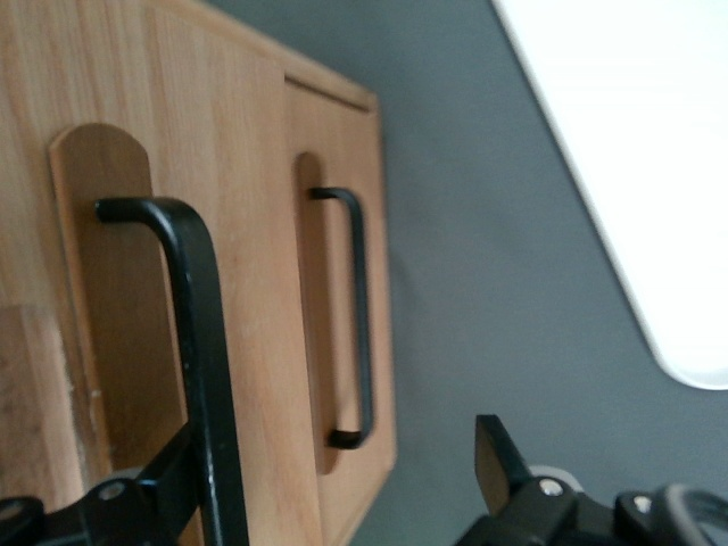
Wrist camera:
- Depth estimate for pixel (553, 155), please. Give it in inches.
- 13.2 in or so.
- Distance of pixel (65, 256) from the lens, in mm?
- About 125 mm from the camera.
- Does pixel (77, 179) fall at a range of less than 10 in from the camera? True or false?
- True
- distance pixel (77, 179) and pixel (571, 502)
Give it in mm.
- Roughly 152 mm.
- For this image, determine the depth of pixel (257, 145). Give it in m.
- 0.208 m.
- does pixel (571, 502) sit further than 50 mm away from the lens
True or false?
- True
